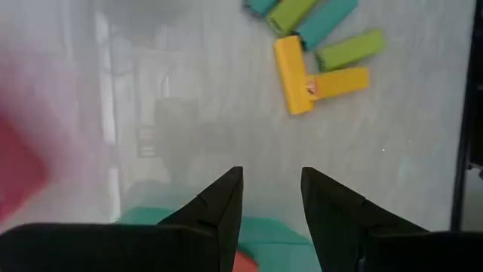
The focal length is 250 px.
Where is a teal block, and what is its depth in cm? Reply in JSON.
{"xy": [319, 25], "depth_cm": 23.9}
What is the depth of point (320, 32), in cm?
24.0
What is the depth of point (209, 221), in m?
0.062
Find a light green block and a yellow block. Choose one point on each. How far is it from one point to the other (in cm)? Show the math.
Light green block: at (346, 52), depth ~ 25.0 cm
Yellow block: at (287, 46), depth ~ 23.5 cm
Difference across the image ~ 6.3 cm
Depth difference = 25.0 - 23.5 = 1.5 cm
Total distance = sqrt(difference across the image**2 + depth difference**2) = sqrt(6.3**2 + 1.5**2) = 6.5 cm
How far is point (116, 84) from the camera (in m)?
0.216
